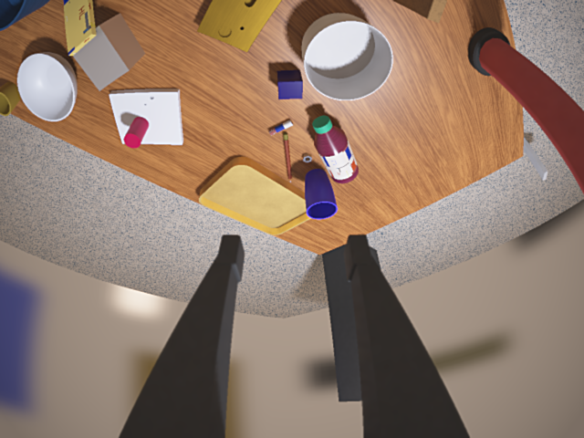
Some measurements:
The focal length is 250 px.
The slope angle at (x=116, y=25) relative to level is 90°.
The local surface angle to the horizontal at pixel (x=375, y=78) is 88°.
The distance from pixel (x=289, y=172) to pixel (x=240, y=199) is 15 cm.
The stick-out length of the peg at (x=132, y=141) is 5 cm.
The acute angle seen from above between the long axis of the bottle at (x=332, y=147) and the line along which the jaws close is 65°.
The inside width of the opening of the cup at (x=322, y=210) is 6 cm.
